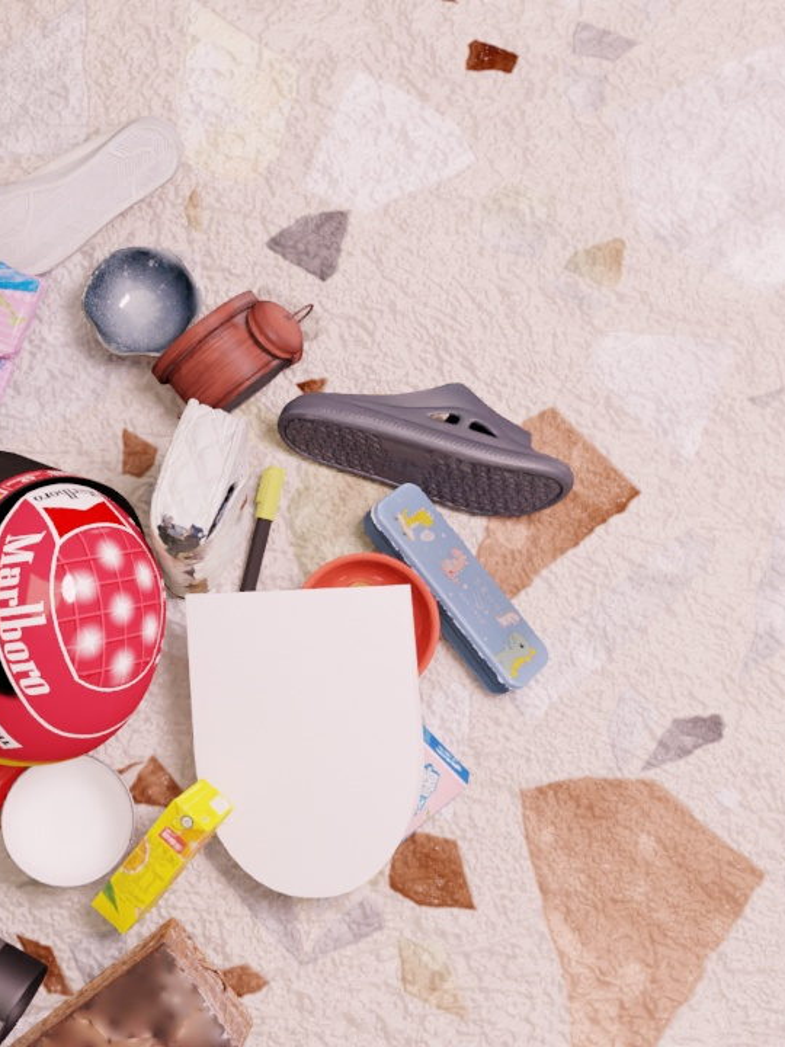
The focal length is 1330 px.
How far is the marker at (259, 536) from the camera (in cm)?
122.4
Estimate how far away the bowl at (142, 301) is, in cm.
124.6
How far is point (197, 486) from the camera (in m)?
1.10
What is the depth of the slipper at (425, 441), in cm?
120.6
